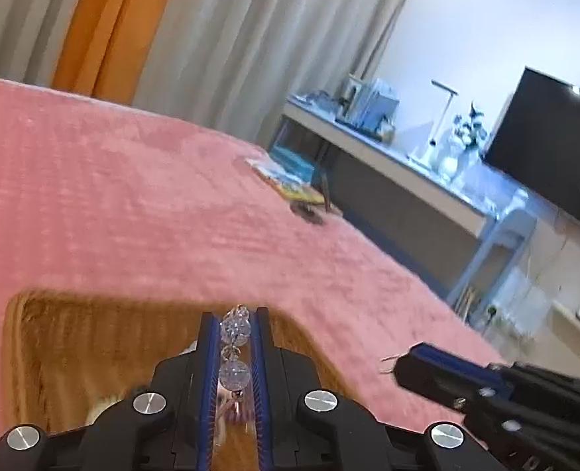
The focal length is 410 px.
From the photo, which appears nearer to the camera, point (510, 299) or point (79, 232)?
point (79, 232)

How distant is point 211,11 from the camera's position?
1.814 metres

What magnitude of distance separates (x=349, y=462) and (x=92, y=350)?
1.040 ft

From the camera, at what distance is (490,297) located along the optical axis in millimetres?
1767

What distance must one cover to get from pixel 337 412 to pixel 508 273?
1948 millimetres

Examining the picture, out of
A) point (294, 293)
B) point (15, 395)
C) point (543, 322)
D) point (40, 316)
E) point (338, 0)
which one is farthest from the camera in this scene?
point (338, 0)

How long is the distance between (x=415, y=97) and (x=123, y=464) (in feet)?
8.074

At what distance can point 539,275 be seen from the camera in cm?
161.3

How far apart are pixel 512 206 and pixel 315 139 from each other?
4.520 ft

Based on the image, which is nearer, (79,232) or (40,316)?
(40,316)

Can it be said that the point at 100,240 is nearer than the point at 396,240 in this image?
Yes

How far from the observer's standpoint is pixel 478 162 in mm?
1913

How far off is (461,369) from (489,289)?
71.70 inches

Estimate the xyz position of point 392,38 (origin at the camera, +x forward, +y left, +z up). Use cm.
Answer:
(239.3, -70.0, 127.2)

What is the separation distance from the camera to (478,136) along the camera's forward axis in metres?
1.893

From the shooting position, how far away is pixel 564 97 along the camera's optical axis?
1.499 metres

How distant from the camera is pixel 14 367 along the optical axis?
211 millimetres

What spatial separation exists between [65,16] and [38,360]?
68.98 inches

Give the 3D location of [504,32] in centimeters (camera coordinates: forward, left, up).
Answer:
(179.9, -120.6, 107.4)

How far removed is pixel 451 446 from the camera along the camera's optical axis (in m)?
0.068

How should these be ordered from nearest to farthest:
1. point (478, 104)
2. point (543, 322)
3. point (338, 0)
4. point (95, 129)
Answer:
1. point (95, 129)
2. point (543, 322)
3. point (478, 104)
4. point (338, 0)

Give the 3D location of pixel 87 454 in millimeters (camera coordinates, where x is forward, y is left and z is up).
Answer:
(60, 35, -41)

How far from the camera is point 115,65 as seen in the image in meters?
1.689
